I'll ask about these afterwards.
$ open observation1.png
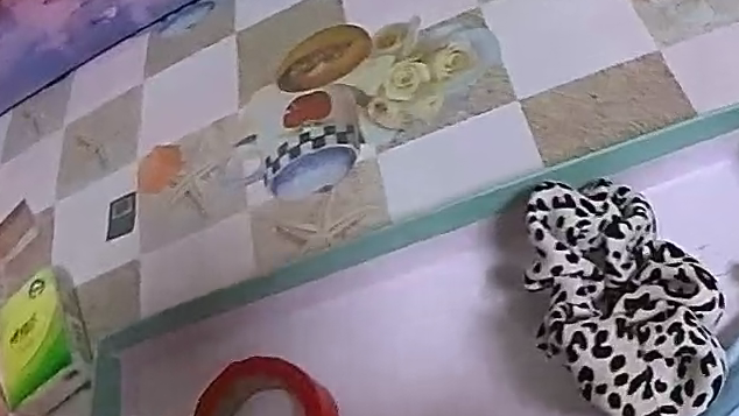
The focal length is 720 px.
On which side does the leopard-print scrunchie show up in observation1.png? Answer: right
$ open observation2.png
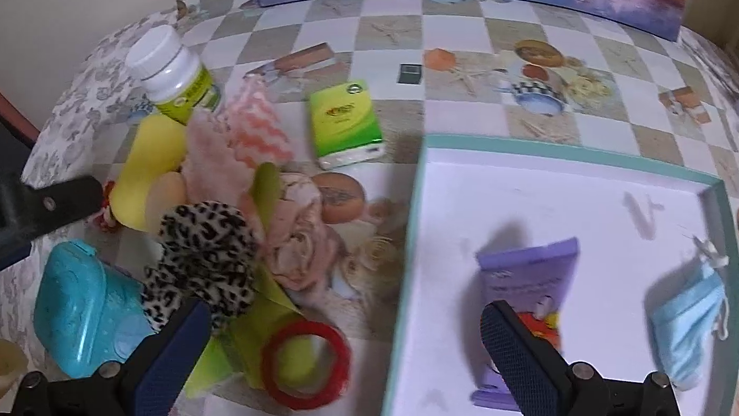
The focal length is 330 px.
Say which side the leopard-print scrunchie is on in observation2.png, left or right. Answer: left
